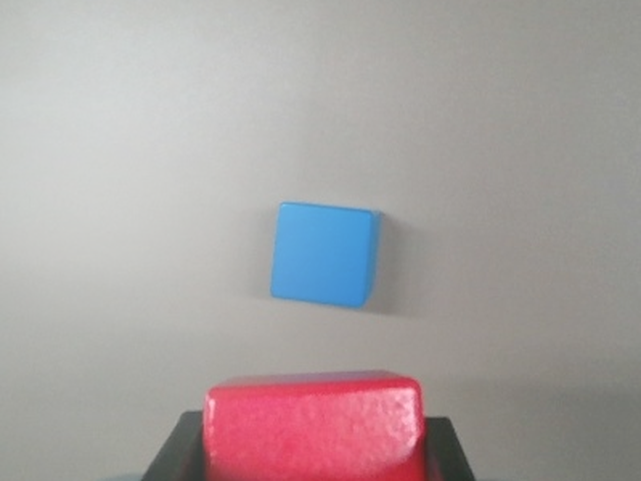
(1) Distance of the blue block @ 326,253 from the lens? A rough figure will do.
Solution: 31 cm
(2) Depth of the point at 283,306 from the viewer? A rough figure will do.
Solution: 37 cm
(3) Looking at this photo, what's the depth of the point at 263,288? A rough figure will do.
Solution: 37 cm
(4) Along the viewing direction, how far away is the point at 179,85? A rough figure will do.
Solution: 37 cm
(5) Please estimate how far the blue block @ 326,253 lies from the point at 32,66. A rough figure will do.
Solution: 23 cm
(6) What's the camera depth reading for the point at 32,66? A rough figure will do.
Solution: 39 cm
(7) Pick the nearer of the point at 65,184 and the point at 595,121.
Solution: the point at 595,121
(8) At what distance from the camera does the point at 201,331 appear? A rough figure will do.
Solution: 38 cm
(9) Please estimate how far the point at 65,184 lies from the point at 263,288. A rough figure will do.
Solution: 14 cm
